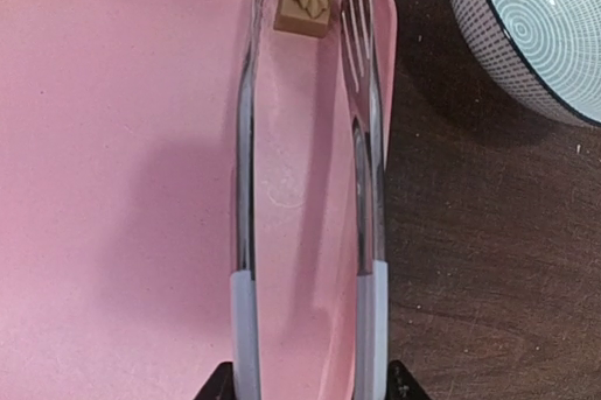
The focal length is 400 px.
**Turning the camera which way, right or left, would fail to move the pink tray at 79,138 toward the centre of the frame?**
Right

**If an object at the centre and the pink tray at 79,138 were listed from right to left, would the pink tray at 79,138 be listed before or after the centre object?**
After

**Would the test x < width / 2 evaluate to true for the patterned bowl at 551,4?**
No

